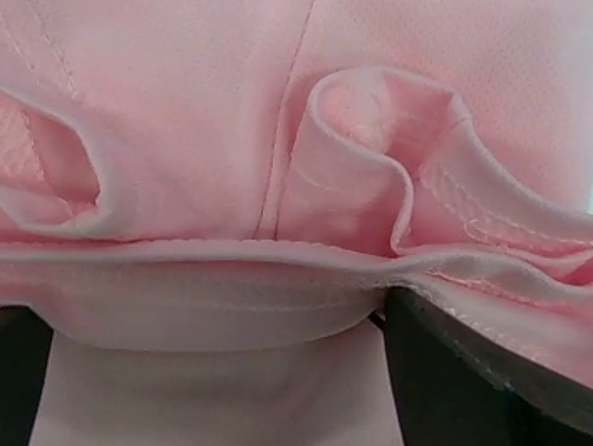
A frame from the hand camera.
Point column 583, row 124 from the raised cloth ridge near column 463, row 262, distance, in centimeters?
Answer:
5.3 centimeters
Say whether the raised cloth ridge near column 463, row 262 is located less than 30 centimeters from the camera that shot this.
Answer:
yes
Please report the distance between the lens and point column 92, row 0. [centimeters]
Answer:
14.3 centimeters
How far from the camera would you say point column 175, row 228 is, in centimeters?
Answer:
14.2 centimeters
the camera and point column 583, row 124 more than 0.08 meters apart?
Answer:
yes
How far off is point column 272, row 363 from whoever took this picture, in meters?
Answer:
0.157 meters
